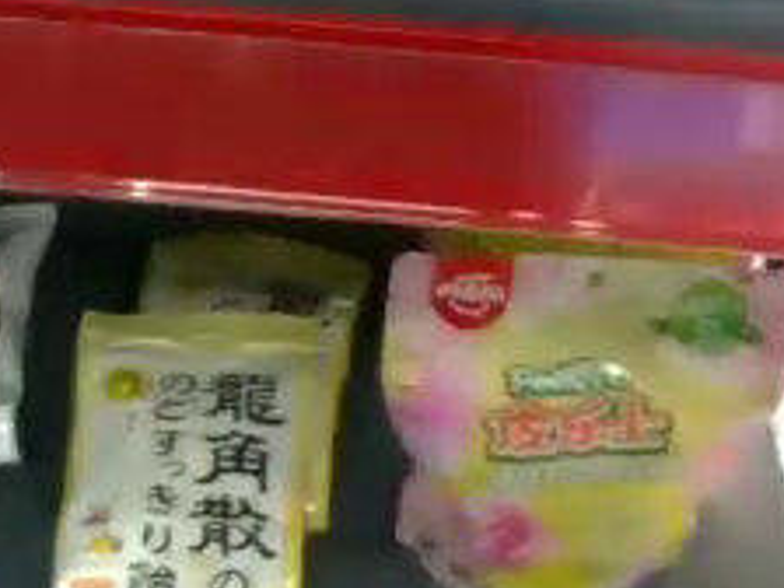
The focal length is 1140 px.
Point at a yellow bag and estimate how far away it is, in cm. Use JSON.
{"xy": [180, 554], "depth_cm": 58.4}
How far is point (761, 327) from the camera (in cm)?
49.2
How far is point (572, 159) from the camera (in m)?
0.257
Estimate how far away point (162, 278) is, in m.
0.693
